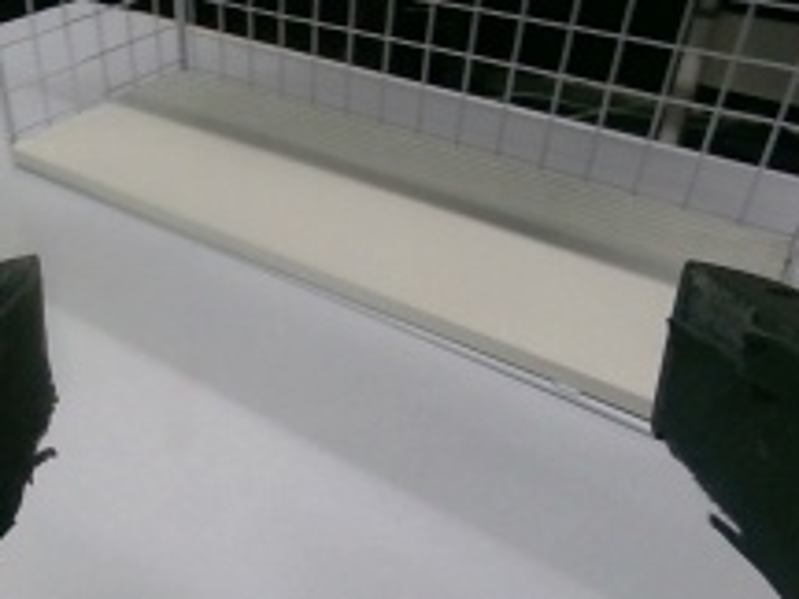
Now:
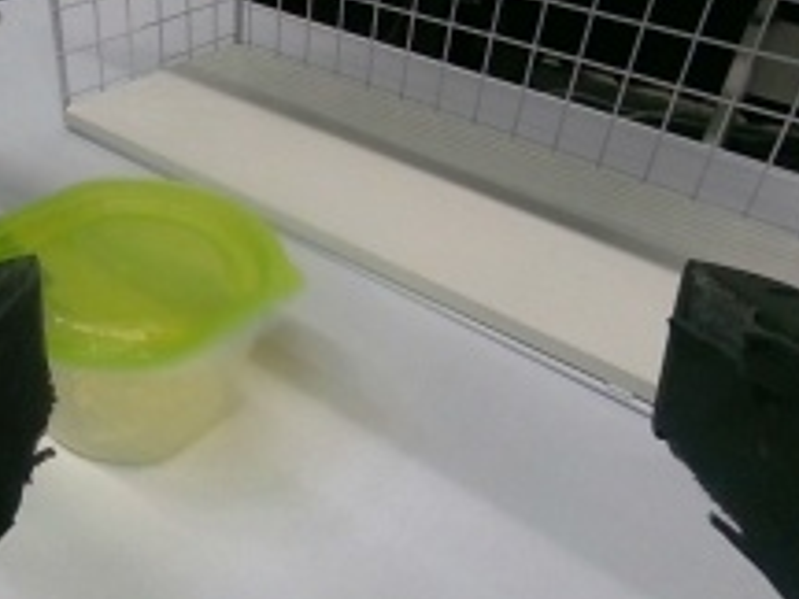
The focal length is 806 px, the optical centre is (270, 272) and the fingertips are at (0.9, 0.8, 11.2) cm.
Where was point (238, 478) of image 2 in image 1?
[210, 492]
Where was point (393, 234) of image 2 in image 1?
[343, 250]
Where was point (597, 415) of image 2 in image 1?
[553, 418]
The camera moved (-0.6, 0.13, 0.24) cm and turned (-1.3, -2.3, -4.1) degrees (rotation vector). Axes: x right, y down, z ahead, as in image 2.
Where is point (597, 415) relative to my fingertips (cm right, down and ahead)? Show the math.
Same point in image 1: (553, 418)
Lens distortion: small
Corrected for the turn = (553, 418) rotated by (1.3, 2.3, 4.1) degrees = (578, 422)
Shift in x = 578 − 597 = -19 px
Pixels from centre = 578 − 270 = 308 px
Depth = (focal length × move right − pixels from centre × move ahead) / shift = (806 × (-0.6) − 308 × 0.24) / (-19) = (-483.6 − 73.92) / (-19) = -557.52 / (-19) = 29.3 cm
Right of the camera = (x − centre x) × depth / focal length = (597 − 270) × 29.3 / 806 = 11.9 cm
Down from the camera = (y − centre y) × depth / focal length = (415 − 272) × 29.3 / 806 = 5.2 cm
Offset = (right, down, depth) − fingertips = (11.9, 5.2, 29.3) − (0.9, 0.8, 11.2) = (11.0, 4.4, 18.1) cm
Between the fingers? no
